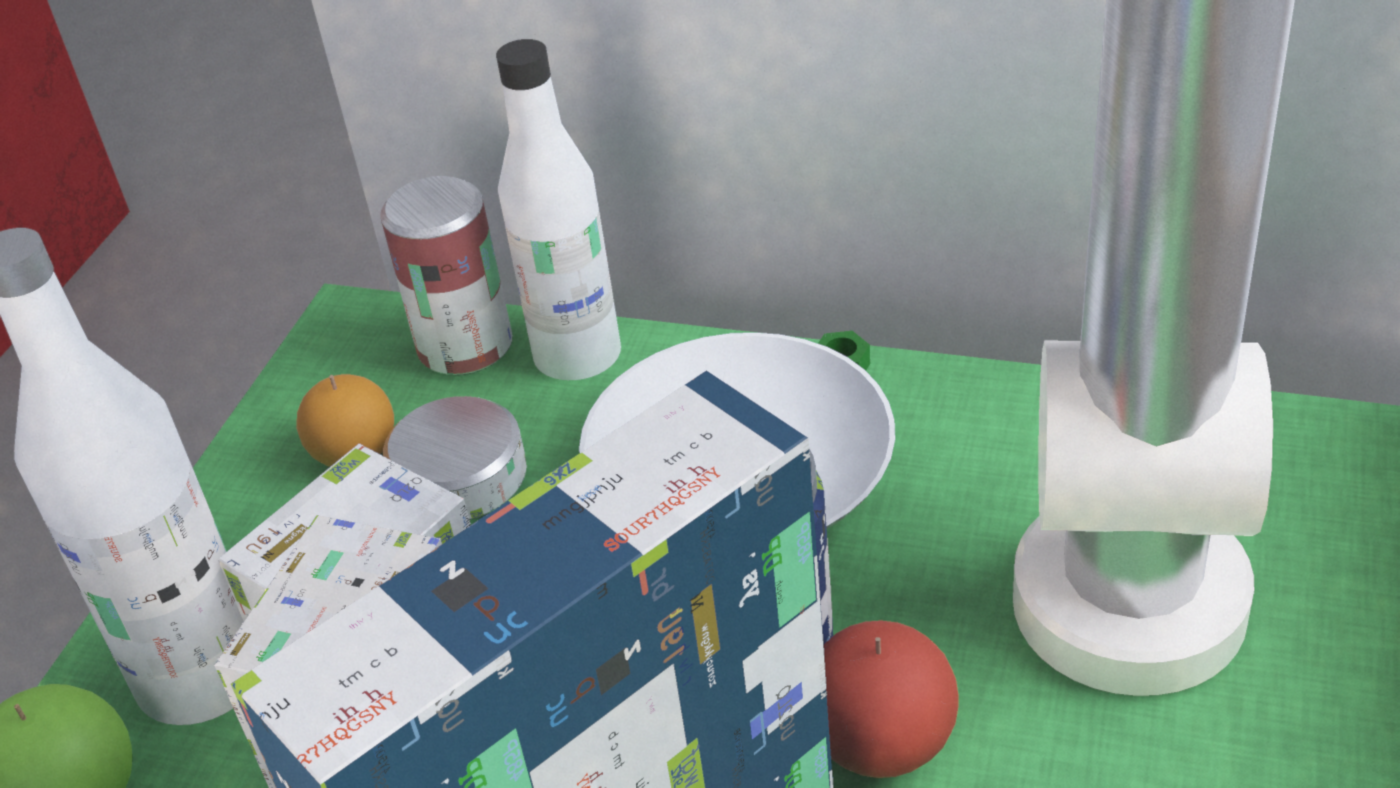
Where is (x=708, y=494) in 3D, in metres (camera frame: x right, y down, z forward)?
(0.003, 0.036, 0.599)

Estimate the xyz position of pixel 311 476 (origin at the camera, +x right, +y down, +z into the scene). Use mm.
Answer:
(-248, 53, 1070)

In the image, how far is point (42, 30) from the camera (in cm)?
244.3

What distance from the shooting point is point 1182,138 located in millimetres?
682

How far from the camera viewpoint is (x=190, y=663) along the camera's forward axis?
0.899m

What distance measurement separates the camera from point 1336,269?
1.092 m

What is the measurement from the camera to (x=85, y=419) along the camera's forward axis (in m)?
0.798

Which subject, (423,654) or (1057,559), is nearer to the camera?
(423,654)

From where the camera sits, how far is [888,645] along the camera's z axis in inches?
32.74

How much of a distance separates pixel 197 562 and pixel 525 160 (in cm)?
31.1

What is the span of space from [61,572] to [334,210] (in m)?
0.782

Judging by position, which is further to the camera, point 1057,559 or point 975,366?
point 975,366

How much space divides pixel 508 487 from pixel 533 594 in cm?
45.9

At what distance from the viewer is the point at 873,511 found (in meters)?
1.001

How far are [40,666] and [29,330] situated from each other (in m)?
1.356

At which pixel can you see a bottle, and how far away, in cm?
(553, 225), 103.3 cm

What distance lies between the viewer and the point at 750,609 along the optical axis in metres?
0.645

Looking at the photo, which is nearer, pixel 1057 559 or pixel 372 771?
pixel 372 771
